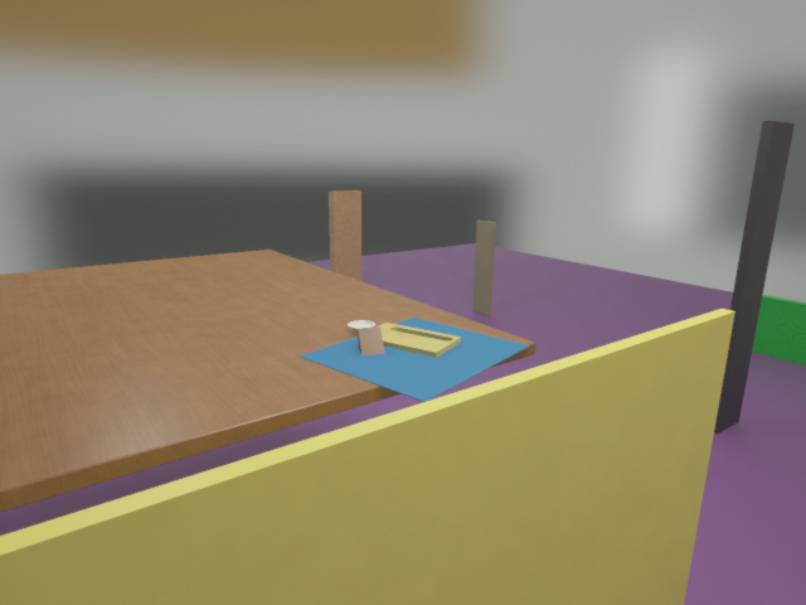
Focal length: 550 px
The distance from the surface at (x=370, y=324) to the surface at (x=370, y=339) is 6.3 inches.
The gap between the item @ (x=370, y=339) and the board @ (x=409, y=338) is 0.4 inches.
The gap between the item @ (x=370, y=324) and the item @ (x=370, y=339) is 3.8 inches.
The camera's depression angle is 15 degrees.
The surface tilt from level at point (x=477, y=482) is 90 degrees.
